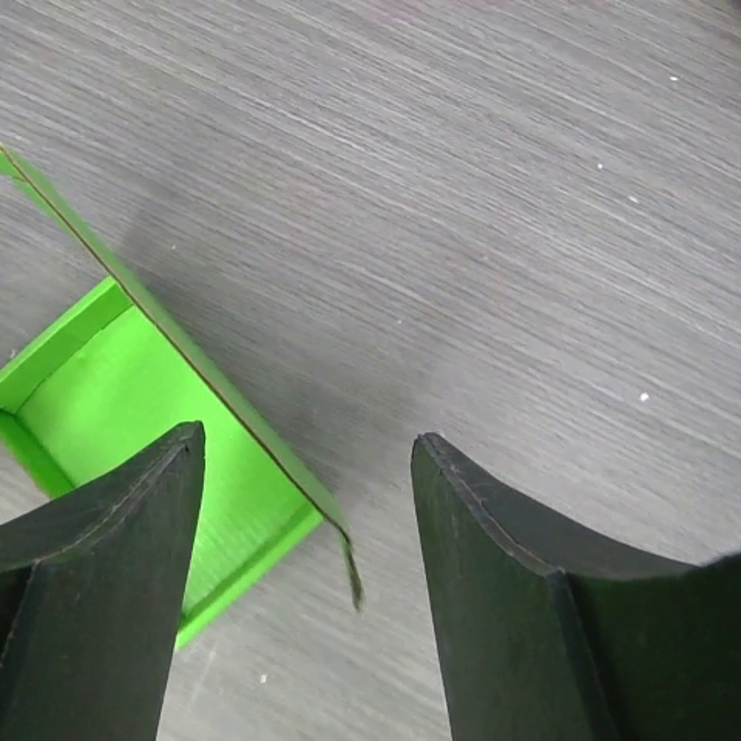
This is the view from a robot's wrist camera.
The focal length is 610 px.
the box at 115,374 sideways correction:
Left: 3.4 inches
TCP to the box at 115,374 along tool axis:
3.3 inches
